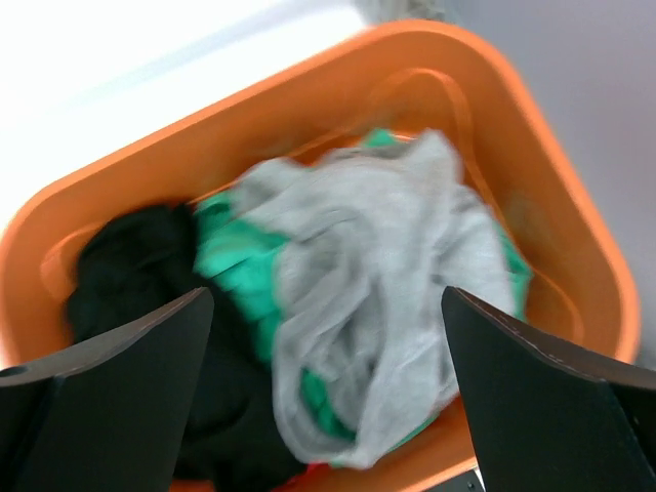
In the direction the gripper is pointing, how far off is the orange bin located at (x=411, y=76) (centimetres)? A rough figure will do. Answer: ~22 cm
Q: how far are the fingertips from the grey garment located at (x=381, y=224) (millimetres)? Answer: ~107 mm
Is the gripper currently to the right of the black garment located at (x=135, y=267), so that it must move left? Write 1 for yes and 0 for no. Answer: 1
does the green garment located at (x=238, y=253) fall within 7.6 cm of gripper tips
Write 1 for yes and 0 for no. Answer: 0
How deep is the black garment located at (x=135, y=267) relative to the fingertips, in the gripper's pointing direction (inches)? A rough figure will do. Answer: ~4 in
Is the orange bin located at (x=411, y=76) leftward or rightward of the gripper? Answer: right
